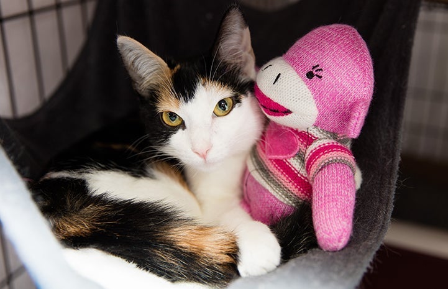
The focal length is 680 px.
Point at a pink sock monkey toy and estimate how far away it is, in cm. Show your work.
Pixel: (310, 132)
Edges: (320, 246), (327, 26)
Apparent size = sqrt((327 - 320)**2 + (246 - 26)**2) = 220 px
Physical size ~ 20.0 cm
Depth = focal length * physical size / apparent size = 680 * 20.0 / 220 = 61.8 cm
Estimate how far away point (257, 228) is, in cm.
60.8
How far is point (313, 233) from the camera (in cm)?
59.5
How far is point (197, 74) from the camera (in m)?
0.68
